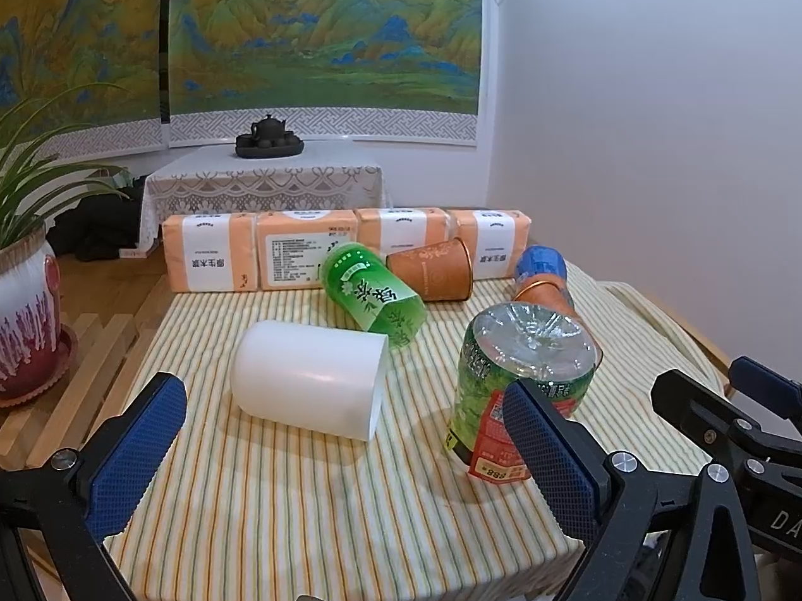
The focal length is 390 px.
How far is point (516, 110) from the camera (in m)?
1.547
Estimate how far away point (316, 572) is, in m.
0.160
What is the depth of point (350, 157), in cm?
126.9
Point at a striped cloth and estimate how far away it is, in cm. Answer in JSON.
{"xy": [256, 514], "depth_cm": 19.4}
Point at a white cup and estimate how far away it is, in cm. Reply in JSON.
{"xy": [296, 374], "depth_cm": 23.0}
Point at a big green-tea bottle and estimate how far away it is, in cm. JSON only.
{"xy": [359, 280], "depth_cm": 36.3}
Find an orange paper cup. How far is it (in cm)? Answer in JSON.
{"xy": [439, 272], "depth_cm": 40.5}
